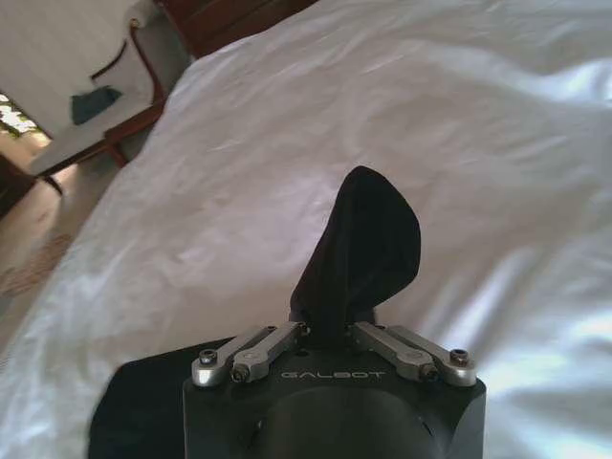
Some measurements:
Nearer to camera: pixel [57, 419], or pixel [137, 310]? -> pixel [57, 419]
When you look at this photo, can you tell me which of the two, pixel [50, 15] or pixel [241, 234], is positioned farther away from the camera that took it? -> pixel [50, 15]
Next, the distance between pixel [56, 257] and pixel [57, 419]. No need to be exact. -> ~253 cm
distance pixel [50, 15] and pixel [274, 118]
No need to be exact. -> ~356 cm
What is the depth value of pixel [163, 209]? No need to be exact. -> ~74 cm
Which of pixel [56, 257] or pixel [274, 118] is the shorter distance from the camera? -> pixel [274, 118]
